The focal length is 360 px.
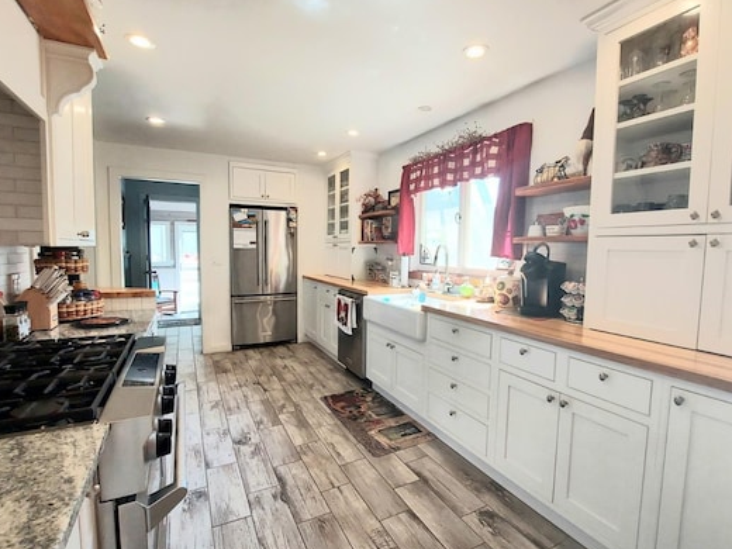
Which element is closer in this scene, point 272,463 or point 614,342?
point 614,342

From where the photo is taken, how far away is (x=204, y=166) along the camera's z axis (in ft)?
13.8

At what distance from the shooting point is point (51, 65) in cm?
140

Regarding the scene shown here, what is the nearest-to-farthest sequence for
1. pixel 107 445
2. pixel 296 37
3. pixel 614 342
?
pixel 107 445 < pixel 614 342 < pixel 296 37

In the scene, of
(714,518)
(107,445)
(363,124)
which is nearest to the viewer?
(107,445)

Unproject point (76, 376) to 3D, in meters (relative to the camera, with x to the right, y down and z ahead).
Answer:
(-0.84, 0.30, 1.06)

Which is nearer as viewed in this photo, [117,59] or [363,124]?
[117,59]

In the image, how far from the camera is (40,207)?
145cm

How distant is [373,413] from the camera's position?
2.78 meters

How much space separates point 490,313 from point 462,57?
1.46 m

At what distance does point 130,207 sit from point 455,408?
18.6 ft

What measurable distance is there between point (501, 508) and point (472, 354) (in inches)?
30.0

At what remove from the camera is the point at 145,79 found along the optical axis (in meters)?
2.35

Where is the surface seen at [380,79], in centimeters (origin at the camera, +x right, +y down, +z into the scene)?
(10, -123, 228)

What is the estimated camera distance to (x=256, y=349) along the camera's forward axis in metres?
4.49

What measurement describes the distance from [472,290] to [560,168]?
1122mm

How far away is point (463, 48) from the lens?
6.25 ft

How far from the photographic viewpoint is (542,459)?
166 centimetres

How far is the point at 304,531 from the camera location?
1.65 metres

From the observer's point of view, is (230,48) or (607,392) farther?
(230,48)

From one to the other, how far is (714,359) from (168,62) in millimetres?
2988

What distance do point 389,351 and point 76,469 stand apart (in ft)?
7.63

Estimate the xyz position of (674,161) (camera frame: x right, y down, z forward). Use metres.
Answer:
(1.30, -0.48, 1.49)
